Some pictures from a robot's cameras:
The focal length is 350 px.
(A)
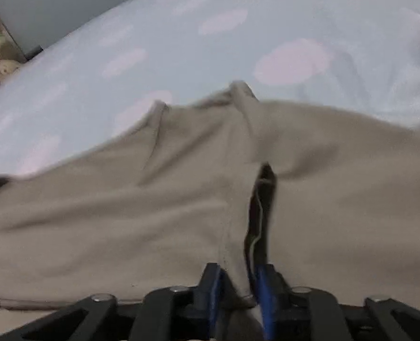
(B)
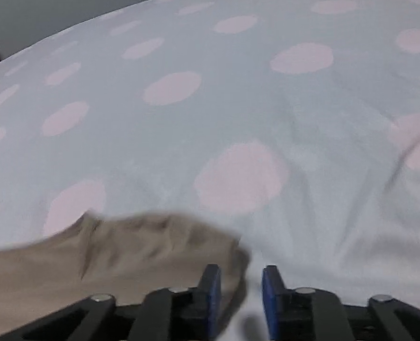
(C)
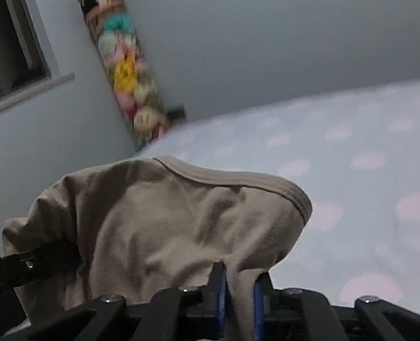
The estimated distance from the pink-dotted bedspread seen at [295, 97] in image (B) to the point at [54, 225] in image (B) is 25.0 centimeters.
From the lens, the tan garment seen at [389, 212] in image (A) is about 15.2 centimeters away.
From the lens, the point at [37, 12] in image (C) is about 178.0 centimeters away.
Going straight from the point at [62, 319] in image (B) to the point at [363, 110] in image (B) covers 28.2 centimeters.
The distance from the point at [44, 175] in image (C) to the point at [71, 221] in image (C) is 173.5 centimeters.
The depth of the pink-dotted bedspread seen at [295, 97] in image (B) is 32.5 centimeters.
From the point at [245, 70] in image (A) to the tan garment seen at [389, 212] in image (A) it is 20.0 centimeters.
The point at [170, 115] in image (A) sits 27.8 centimeters from the camera.
